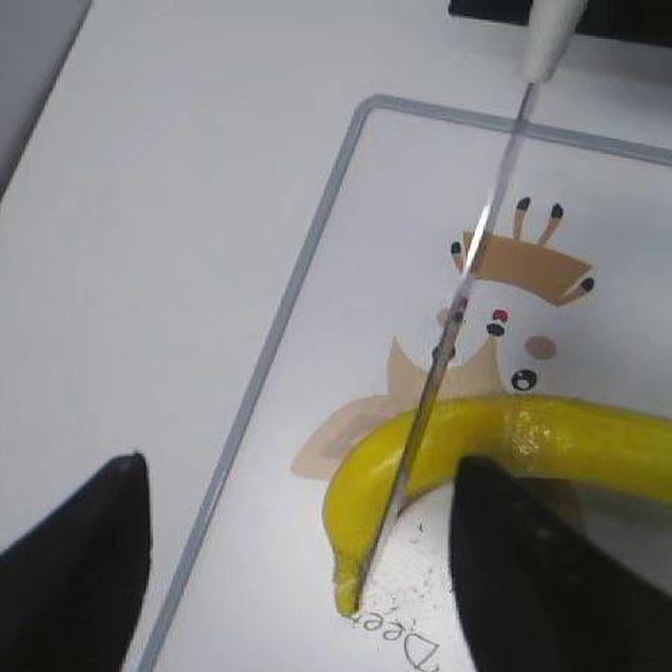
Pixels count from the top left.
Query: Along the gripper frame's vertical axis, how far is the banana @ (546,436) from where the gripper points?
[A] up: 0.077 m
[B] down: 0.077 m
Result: B
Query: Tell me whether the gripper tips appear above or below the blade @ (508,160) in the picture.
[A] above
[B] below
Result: B
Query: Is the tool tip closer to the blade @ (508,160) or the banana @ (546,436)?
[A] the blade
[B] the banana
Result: B
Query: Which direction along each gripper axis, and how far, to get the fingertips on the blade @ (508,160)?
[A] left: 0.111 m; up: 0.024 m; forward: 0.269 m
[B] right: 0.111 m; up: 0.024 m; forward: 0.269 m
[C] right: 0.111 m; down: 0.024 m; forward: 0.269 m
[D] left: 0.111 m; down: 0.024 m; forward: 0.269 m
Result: B
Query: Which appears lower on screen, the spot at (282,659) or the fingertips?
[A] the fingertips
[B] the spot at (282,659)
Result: B
